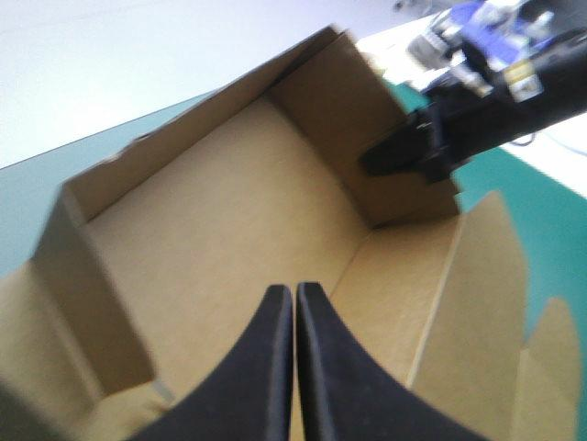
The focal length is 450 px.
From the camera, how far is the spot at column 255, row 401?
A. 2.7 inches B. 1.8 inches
A
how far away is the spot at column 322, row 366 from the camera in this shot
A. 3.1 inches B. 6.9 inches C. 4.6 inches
A
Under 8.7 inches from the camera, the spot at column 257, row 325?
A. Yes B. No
A
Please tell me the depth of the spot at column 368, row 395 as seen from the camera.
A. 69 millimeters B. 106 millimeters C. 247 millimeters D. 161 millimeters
A
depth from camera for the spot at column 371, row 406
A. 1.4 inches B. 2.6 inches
B
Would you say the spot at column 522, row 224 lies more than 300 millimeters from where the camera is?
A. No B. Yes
B
